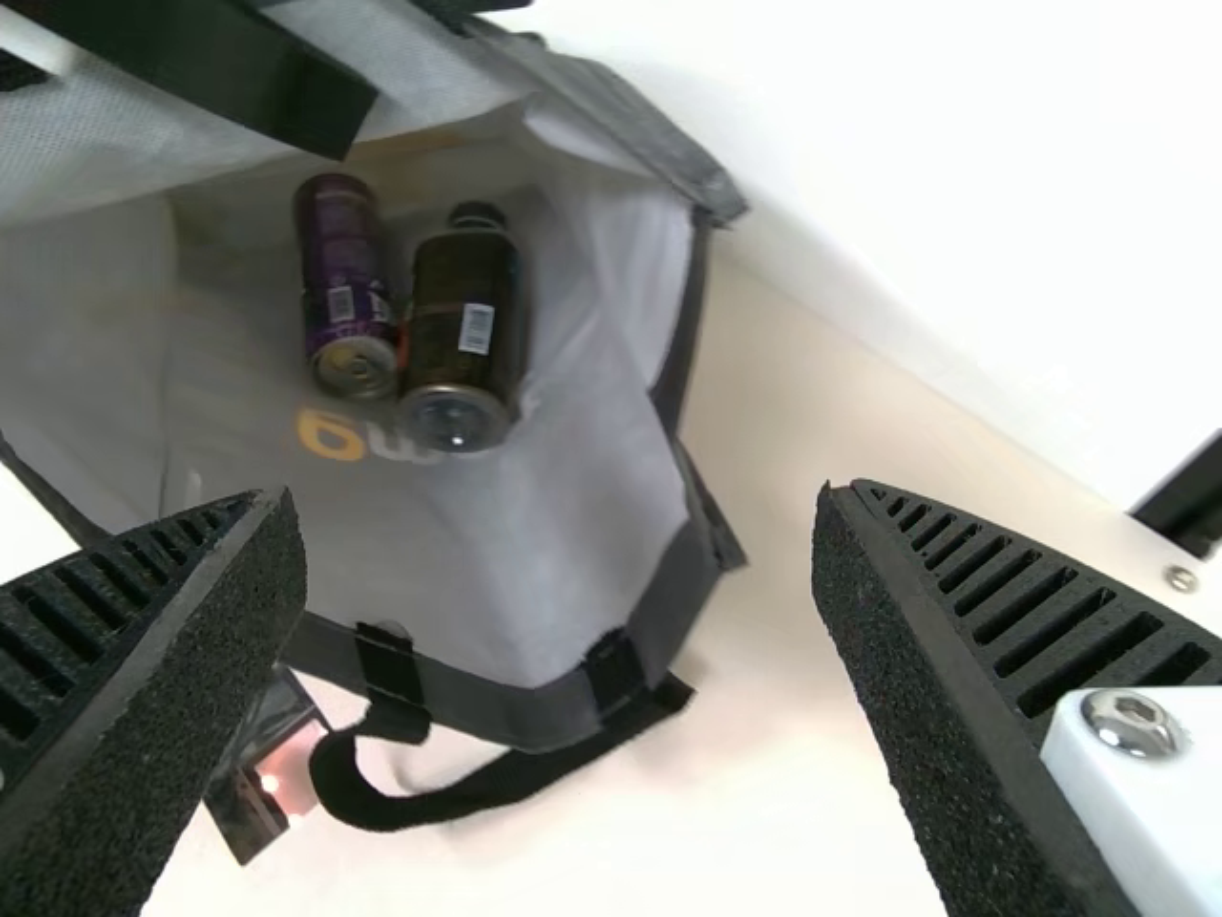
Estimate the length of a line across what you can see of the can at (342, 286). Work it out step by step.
True span ≈ 4.9 cm
Edges: (302, 291), (387, 282)
Apparent span = √((387 − 302)² + (291 − 282)²) = 85 px
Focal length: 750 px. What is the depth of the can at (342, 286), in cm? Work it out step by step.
Distance = focal length × true span / apparent span = 750 × 4.9 / 85 = 43.2 cm
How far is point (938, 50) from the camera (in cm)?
33.2
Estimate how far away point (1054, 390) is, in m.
0.40
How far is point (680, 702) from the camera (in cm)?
35.1
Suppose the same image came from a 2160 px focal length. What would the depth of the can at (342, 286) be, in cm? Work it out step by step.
Distance = focal length × true span / apparent span = 2160 × 4.9 / 85 = 124.5 cm
